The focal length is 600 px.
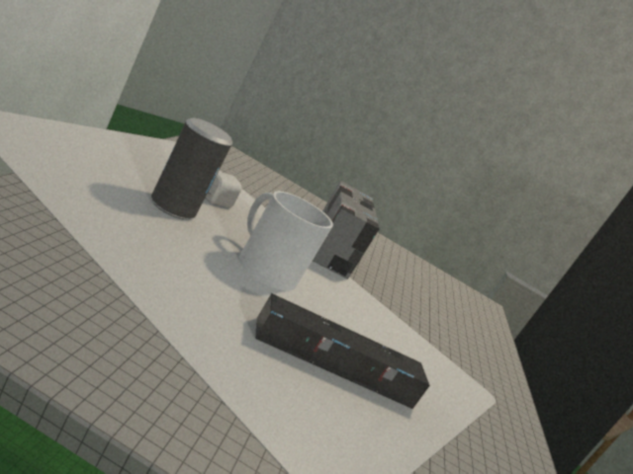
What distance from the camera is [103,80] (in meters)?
1.182

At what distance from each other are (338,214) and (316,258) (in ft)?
0.248

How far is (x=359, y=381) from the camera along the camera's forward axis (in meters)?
0.652

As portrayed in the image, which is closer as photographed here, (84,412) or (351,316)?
(84,412)

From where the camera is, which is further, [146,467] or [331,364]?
[331,364]

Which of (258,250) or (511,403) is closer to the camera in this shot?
(258,250)

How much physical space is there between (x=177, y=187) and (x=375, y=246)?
1.601 ft

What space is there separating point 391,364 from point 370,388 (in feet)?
0.114

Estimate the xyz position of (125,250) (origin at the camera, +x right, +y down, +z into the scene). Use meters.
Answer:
(-0.207, 0.014, 0.647)

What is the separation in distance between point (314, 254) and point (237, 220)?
18.1cm

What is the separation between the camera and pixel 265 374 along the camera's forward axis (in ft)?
1.900

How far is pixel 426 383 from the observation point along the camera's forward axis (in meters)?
0.658

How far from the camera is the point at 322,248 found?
2.960ft

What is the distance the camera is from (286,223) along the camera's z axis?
730 mm

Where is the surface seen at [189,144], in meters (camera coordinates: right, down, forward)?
(-0.160, -0.116, 0.753)

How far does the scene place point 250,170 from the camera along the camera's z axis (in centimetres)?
117.2

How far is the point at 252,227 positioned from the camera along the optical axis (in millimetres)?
817

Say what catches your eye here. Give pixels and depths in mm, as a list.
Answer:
- mug (283, 239): 735 mm
- box (347, 230): 892 mm
- can (191, 169): 761 mm
- plug (225, 191): 893 mm
